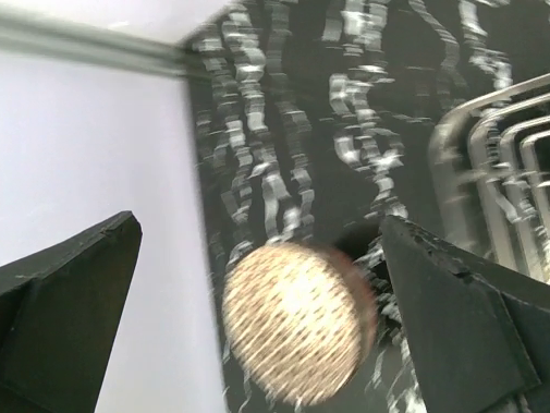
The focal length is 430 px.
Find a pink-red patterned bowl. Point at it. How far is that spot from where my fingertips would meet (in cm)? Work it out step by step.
Where the fingertips would meet: at (260, 220), depth ≈ 14.9 cm
Pink-red patterned bowl: at (297, 320), depth ≈ 30.8 cm
Ahead = object depth - fingertip depth = 30.8 - 14.9 = 15.9 cm
Right of the fingertips ≈ 2.5 cm
Down from the fingertips ≈ 9.4 cm
Distance = sqrt(ahead^2 + right^2 + down^2) = sqrt(15.9^2 + 2.5^2 + 9.4^2) = 18.6 cm
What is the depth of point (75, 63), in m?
0.460
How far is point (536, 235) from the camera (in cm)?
26.5
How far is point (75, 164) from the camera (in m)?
0.437
